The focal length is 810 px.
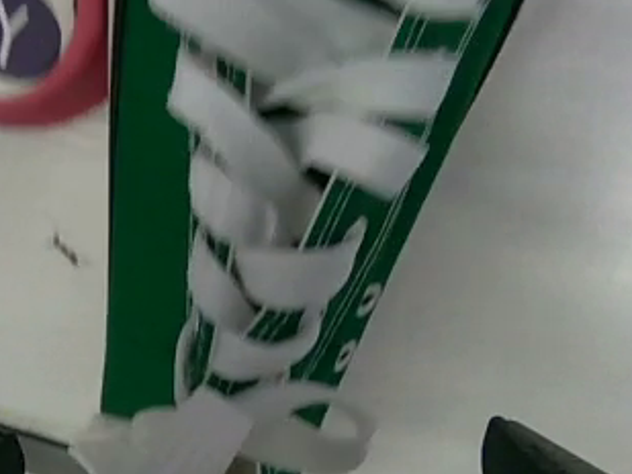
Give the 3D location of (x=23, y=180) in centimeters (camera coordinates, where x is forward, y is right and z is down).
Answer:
(26.0, -9.4, -1.8)

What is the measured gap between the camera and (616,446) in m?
0.246

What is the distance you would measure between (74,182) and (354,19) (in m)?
0.139

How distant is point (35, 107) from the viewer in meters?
0.213

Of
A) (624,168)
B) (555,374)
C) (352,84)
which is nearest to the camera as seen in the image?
(352,84)

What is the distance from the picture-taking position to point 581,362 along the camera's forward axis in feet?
0.784

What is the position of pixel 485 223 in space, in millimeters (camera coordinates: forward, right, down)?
(231, 47, -3)

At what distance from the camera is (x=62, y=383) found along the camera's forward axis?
0.287 metres

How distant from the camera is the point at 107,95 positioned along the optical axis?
0.224 meters

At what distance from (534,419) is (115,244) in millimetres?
139

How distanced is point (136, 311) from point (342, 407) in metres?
0.070

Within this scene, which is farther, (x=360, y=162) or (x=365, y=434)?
(x=365, y=434)

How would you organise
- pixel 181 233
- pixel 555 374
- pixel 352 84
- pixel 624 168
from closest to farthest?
pixel 352 84 < pixel 181 233 < pixel 624 168 < pixel 555 374

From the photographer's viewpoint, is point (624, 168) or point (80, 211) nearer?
point (624, 168)

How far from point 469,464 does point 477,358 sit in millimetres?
40

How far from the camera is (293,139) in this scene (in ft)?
0.498

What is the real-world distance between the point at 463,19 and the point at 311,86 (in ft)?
0.093

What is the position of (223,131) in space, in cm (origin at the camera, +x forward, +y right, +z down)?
(15.1, -1.7, -1.9)

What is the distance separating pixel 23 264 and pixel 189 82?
0.149 m

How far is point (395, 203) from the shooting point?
157 millimetres

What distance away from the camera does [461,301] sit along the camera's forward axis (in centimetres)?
24.1

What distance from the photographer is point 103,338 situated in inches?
10.86

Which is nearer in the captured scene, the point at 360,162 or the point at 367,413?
the point at 360,162
